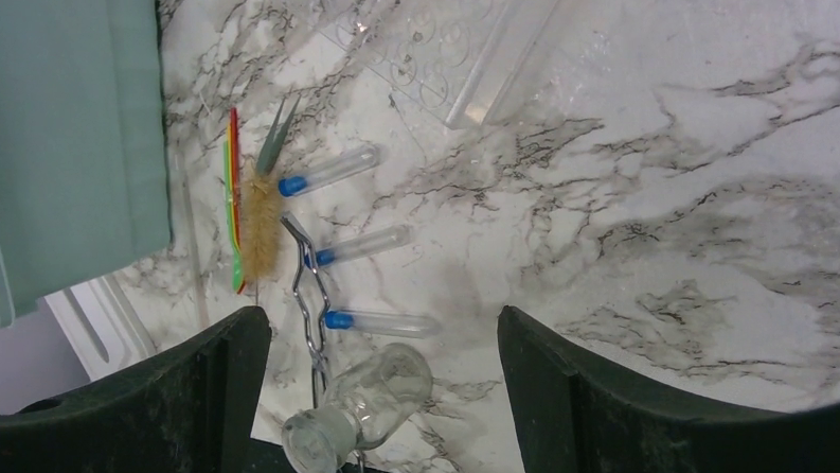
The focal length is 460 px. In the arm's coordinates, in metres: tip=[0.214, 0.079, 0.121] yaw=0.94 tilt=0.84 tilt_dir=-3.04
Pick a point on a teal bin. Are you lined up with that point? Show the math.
Teal bin: at (56, 184)
Spot straight below the gripper: (517, 243)
Error right in the image ≈ -0.311 m
Error up in the image ≈ 0.021 m
Image right, in the arm's axes = (cos(yaw), sin(yaw)) = (cos(0.94), sin(0.94)) = (0.590, 0.808)
Image up, in the arm's axes = (-sin(yaw), cos(yaw)) = (-0.808, 0.590)
Move = error right * image right + error up * image up = -0.311 * (0.590, 0.808) + 0.021 * (-0.808, 0.590) = (-0.200, -0.239) m
Goal = tip + move = (0.214, 0.079) + (-0.200, -0.239) = (0.014, -0.160) m
Distance to move = sqrt((-0.200)^2 + (-0.239)^2) = 0.312 m
Lined up (within 0.02 m)? 0.312 >= 0.02, so no
